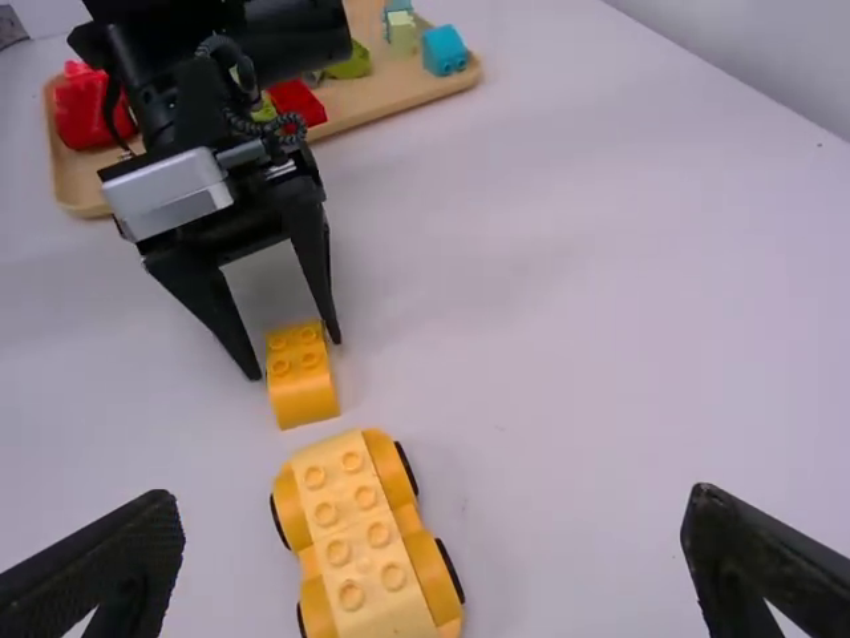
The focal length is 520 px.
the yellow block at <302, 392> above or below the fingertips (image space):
Above.
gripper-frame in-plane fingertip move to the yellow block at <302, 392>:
6 centimeters to the left, 7 centimeters down.
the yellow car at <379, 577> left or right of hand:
Left.
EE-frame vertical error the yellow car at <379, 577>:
9 centimeters down.
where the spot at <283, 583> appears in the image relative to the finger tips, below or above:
Below.
